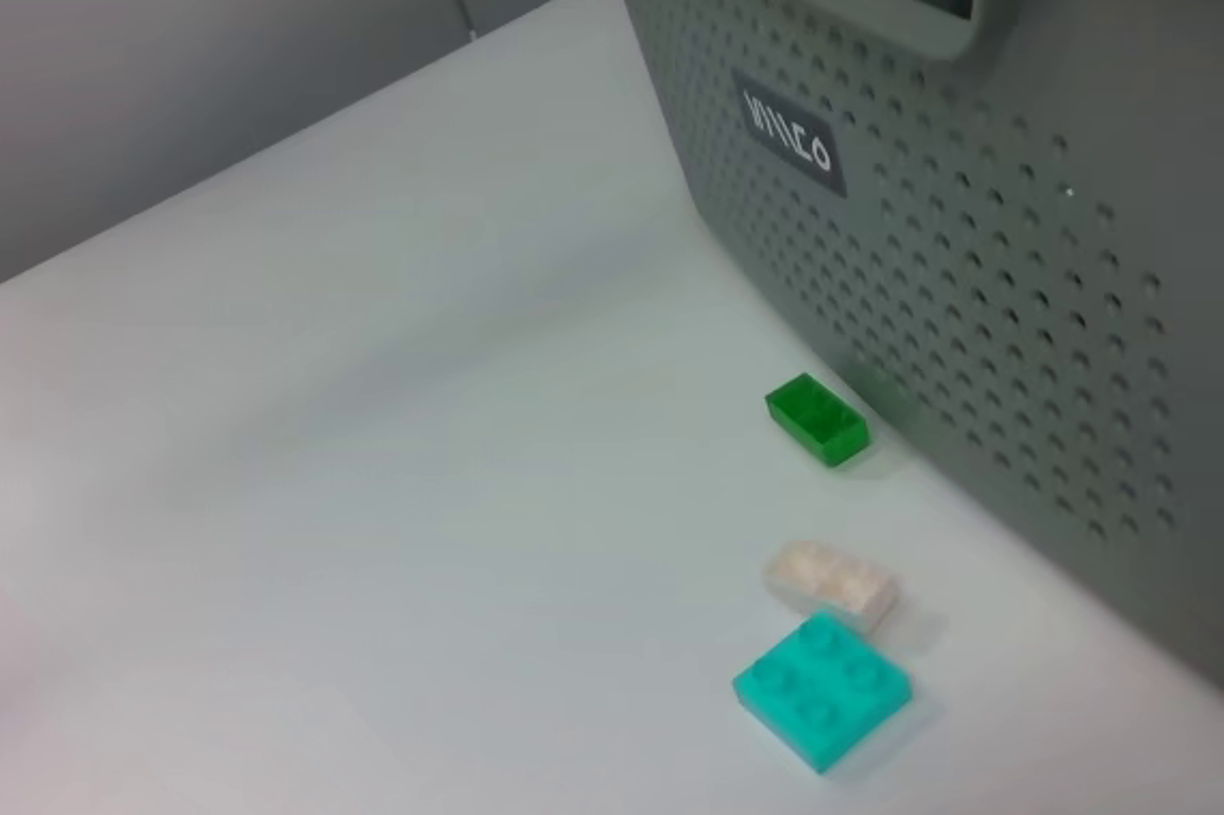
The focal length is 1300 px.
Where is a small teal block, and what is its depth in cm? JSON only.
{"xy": [822, 687], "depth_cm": 32.2}
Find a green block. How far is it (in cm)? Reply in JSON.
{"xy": [822, 423], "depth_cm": 38.4}
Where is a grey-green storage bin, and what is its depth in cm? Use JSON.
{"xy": [969, 189], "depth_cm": 26.1}
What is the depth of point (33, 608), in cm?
47.5
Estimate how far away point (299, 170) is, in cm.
67.0
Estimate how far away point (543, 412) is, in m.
0.45
